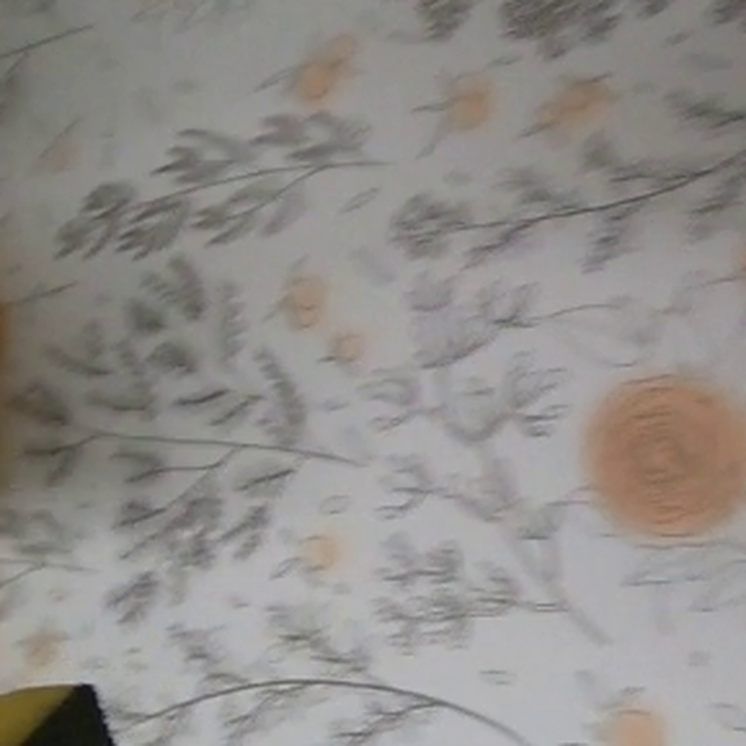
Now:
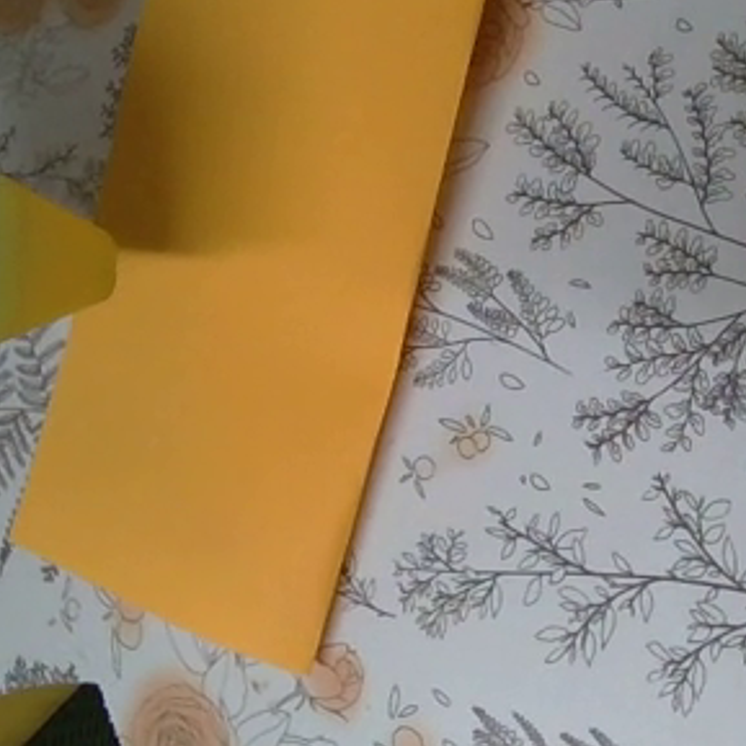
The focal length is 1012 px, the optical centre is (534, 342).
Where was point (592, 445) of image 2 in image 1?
[124, 620]
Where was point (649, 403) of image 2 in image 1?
[152, 575]
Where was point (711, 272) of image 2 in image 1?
[164, 467]
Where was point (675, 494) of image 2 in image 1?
[185, 635]
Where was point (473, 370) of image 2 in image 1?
[28, 596]
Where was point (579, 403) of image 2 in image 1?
[108, 592]
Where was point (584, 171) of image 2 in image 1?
[66, 421]
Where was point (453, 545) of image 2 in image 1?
hidden
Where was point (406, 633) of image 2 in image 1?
out of view
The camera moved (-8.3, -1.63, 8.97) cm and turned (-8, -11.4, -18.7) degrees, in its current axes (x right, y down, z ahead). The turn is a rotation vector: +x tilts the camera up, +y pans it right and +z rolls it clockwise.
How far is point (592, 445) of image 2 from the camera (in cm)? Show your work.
Same point in image 1: (124, 620)
Lens distortion: small
With the camera's turn undone = (124, 620) rotated by (8, 11.4, 18.7) degrees = (307, 360)
Disparity in x = 307 - 592 = -285 px
Pixels from centre = 307 - 534 = -227 px
Depth = (focal length · move right - pixels from centre · move ahead) / disparity = (1012 · (-8.3) - (-227) · 8.97) / (-285) = (-8399.6 - (-2036.19)) / (-285) = -6363.41 / (-285) = 22.3 cm
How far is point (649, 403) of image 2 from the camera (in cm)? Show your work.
Same point in image 1: (152, 575)
Lens distortion: small
With the camera's turn undone = (152, 575) rotated by (8, 11.4, 18.7) degrees = (342, 330)
Disparity in x = 342 - 649 = -307 px
Pixels from centre = 342 - 534 = -192 px
Depth = (focal length · move right - pixels from centre · move ahead) / disparity = (1012 · (-8.3) - (-192) · 8.97) / (-307) = (-8399.6 - (-1722.24)) / (-307) = -6677.36 / (-307) = 21.8 cm
